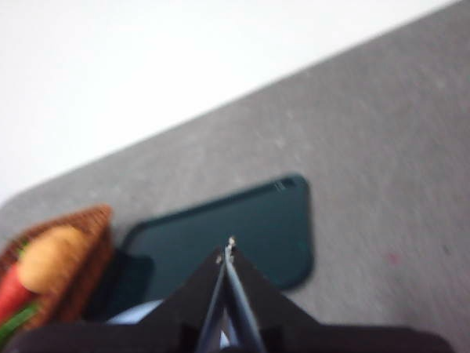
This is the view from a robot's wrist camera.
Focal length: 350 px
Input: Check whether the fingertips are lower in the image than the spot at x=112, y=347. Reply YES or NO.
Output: NO
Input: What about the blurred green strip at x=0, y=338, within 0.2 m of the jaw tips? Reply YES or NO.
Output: NO
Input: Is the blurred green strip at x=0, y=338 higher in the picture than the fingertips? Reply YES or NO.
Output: NO
